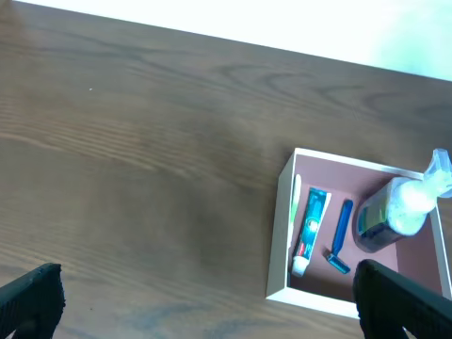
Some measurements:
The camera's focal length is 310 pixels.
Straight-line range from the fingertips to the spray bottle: 36.0 centimetres.
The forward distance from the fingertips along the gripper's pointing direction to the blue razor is 26.3 centimetres.
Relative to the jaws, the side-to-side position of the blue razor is 18.6 centimetres to the right.
